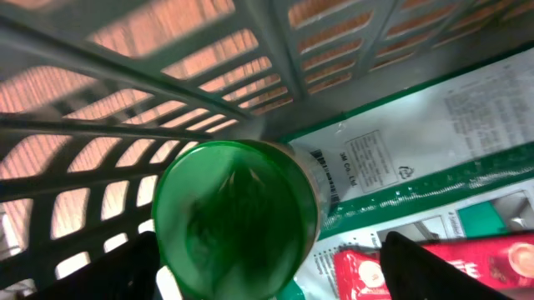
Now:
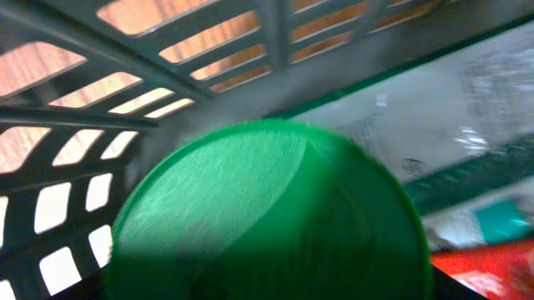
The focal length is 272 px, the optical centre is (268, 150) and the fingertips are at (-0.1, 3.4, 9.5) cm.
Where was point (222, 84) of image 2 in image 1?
[259, 109]
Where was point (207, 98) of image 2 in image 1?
[247, 119]
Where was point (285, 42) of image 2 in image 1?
[302, 83]
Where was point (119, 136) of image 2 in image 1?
[187, 144]
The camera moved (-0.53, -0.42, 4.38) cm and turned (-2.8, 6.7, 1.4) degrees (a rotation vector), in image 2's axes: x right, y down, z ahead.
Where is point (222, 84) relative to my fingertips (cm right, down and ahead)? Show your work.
Same point in image 1: (259, 109)
Lens distortion: small
Without the rotation = (259, 109) rotated by (2.8, -6.7, -1.4) degrees = (225, 95)
Parallax in y = 95 - 84 = 11 px
Pixels from centre = 95 - 150 = -55 px
Depth = (focal length * move down - pixels from centre * move ahead) / parallax = (272 * (-0.42) - (-55) * 4.38) / 11 = (-114.24 - (-240.9)) / 11 = 126.66 / 11 = 11.5 cm
Right of the camera = (x - centre x) * depth / focal length = (222 - 268) * 11.5 / 272 = -1.9 cm
Down from the camera = (y - centre y) * depth / focal length = (84 - 150) * 11.5 / 272 = -2.8 cm
Offset = (right, down, depth) - fingertips = (-1.9, -2.8, 11.5) - (-0.1, 3.4, 9.5) = (-1.8, -6.2, 2.0) cm
Would closing now pinch that exact spot? no
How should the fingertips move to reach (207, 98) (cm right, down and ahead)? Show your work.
Same point in image 1: (247, 119)
Lens distortion: small
Without the rotation = (247, 119) rotated by (2.8, -6.7, -1.4) degrees = (213, 106)
Parallax in y = 106 - 98 = 8 px, too small to triangulate
Estimated depth: about 12.4 cm
Right of the camera = (x - centre x) * depth / focal length = (207 - 268) * 12.4 / 272 = -2.8 cm
Down from the camera = (y - centre y) * depth / focal length = (98 - 150) * 12.4 / 272 = -2.4 cm
Offset = (right, down, depth) - fingertips = (-2.8, -2.4, 12.4) - (-0.1, 3.4, 9.5) = (-2.7, -5.8, 2.9) cm
Would closing now pinch that exact spot? no
